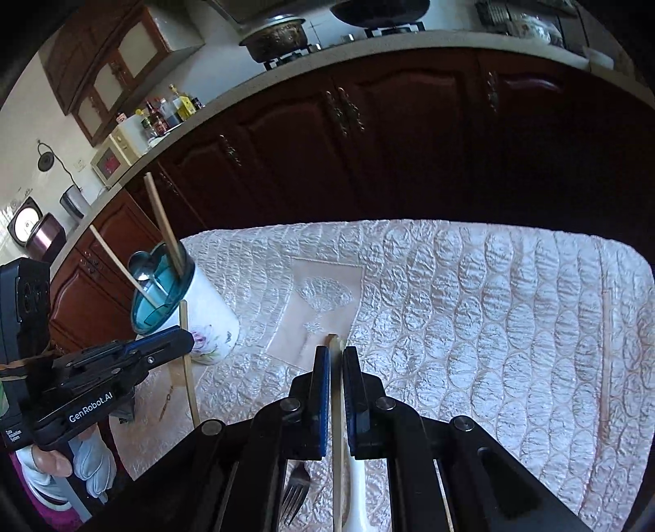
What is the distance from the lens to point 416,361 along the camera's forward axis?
22.7 cm

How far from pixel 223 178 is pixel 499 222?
1.04 metres

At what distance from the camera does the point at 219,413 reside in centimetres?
26.2

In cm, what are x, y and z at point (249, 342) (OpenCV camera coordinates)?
(-10.4, 6.7, 31.0)

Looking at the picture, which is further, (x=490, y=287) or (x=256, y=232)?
(x=256, y=232)

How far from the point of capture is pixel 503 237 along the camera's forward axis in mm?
210

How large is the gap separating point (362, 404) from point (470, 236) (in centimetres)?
21.9

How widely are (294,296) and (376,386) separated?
0.24m

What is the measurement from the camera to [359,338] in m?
0.26

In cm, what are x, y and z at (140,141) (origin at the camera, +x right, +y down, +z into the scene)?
(-107.7, -85.3, 93.8)

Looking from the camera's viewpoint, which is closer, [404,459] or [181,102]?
[404,459]

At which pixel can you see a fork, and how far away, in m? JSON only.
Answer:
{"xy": [295, 494], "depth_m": 0.180}

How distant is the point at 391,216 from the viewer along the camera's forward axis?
0.86m

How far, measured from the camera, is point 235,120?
634 millimetres

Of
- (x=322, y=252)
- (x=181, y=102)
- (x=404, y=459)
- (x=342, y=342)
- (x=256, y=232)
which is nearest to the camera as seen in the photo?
(x=404, y=459)

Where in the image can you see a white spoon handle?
[357, 491]

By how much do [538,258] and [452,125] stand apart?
0.56m

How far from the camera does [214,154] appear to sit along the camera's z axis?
753 mm

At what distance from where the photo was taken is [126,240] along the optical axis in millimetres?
988
